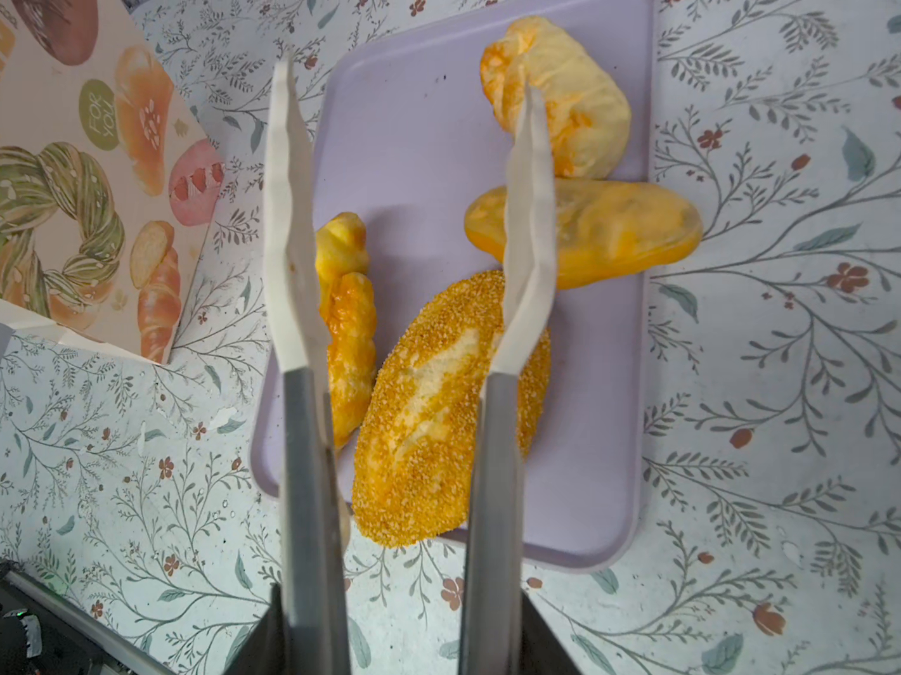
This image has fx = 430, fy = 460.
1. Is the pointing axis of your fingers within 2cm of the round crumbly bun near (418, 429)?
no
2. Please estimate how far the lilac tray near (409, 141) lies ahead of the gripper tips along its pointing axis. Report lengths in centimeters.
The lilac tray near (409, 141) is 33.4cm ahead.
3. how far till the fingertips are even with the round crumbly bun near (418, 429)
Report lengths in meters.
It's 0.121m.
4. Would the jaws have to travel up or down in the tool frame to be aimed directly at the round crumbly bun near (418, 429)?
Move down.
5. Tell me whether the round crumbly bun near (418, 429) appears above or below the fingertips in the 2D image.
In the 2D image, the round crumbly bun near (418, 429) is above the fingertips.
